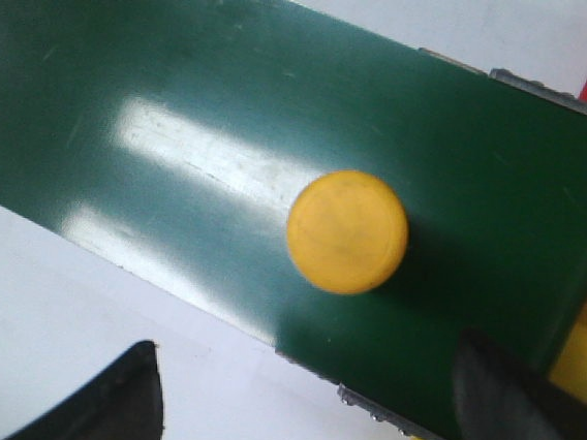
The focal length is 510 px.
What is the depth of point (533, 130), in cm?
22.1
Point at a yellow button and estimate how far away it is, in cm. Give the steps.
Position in the image: (348, 229)
Edge pixels: (347, 170), (347, 293)
Apparent span = 293 - 170 = 123 px
True span ≈ 3.6 cm
Distance from the camera = focal length · true span / apparent span = 510 · 3.6 / 123 = 14.9 cm
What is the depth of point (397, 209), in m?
0.148
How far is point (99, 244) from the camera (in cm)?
24.8
